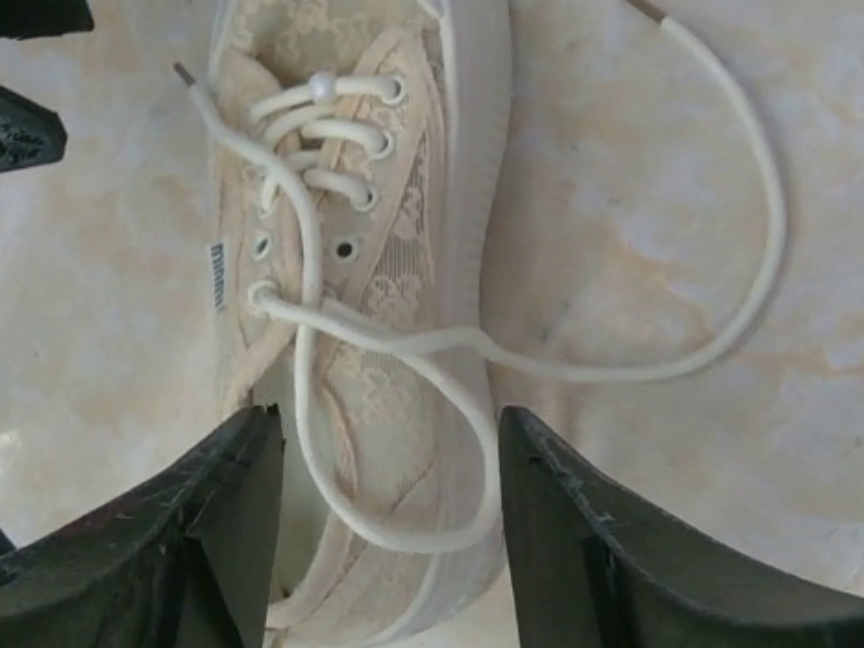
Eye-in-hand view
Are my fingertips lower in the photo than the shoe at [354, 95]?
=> yes
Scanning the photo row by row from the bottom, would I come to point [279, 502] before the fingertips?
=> yes
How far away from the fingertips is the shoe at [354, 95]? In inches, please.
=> 4.5 inches
